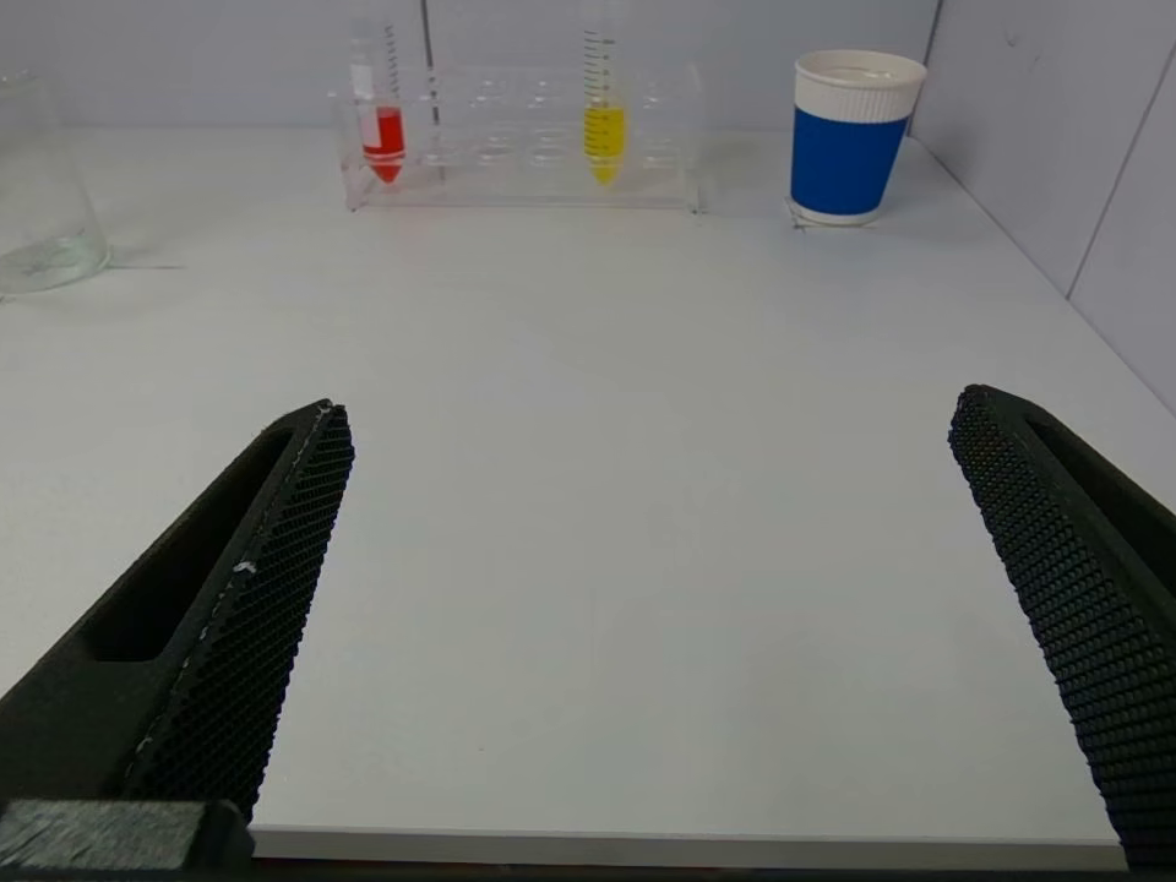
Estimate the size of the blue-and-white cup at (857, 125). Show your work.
Actual span ~ 10.9 cm
Edge pixels: (854, 224), (861, 50)
Span in the image = sqrt((861 - 854)**2 + (224 - 50)**2) = 174 px
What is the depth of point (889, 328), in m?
0.42
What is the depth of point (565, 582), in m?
0.28
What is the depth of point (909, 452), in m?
0.34
